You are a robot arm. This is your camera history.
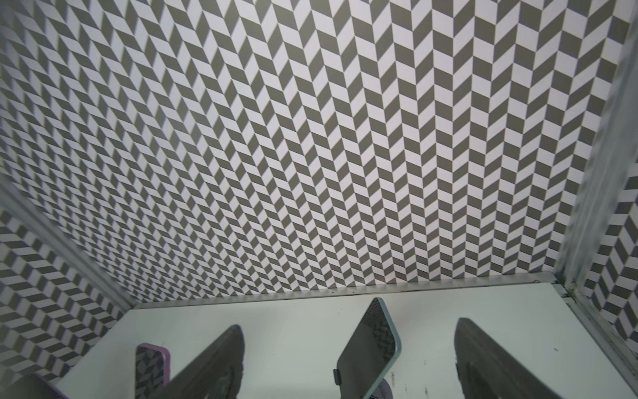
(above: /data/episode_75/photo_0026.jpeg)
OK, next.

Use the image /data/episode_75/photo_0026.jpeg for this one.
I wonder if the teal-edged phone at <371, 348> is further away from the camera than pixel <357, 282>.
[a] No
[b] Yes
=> a
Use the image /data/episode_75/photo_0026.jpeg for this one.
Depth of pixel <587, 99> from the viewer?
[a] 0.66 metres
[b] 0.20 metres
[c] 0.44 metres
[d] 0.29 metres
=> d
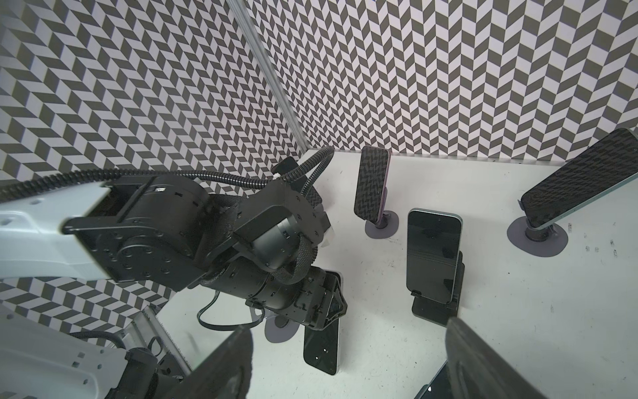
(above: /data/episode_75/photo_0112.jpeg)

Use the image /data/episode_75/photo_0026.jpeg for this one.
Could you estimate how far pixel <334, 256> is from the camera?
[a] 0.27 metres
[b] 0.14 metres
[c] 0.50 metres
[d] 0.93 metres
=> c
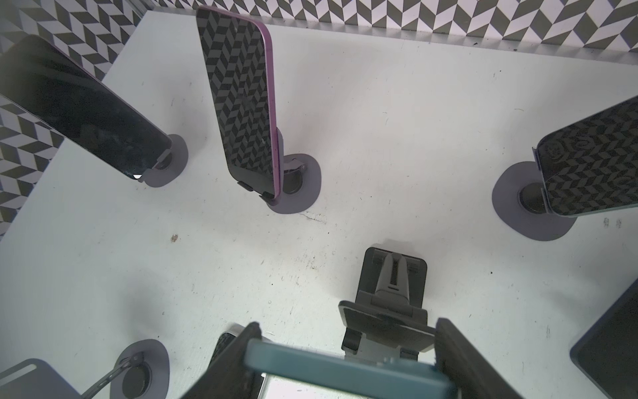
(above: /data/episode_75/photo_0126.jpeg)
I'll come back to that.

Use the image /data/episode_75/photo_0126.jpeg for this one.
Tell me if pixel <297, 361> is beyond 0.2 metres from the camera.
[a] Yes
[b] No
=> b
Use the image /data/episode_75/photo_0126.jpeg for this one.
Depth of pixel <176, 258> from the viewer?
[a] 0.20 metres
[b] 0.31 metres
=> b
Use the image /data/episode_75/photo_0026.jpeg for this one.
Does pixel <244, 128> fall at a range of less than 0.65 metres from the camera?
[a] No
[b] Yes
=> b
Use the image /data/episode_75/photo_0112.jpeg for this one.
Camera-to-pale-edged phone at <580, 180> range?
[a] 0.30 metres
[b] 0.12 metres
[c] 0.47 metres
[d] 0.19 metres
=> a
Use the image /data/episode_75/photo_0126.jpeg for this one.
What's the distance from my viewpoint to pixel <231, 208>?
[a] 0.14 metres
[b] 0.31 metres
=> b
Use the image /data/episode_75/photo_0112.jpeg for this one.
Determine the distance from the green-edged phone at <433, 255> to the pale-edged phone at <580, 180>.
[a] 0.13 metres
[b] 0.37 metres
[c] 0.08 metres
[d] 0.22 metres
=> d
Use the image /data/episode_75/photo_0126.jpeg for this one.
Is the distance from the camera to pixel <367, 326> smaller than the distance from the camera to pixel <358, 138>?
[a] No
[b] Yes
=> b
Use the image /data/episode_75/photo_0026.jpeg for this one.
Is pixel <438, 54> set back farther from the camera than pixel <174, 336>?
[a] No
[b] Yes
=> a
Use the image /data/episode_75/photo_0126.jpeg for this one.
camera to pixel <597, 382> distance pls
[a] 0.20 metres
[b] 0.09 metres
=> a
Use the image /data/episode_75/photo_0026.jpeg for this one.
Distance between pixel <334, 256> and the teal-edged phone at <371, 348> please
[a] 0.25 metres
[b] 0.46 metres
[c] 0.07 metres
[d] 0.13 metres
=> a
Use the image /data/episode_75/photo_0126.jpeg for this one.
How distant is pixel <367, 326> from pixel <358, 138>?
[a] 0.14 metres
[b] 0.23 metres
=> b
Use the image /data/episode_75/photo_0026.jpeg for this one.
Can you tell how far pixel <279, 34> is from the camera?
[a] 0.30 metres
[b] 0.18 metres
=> a
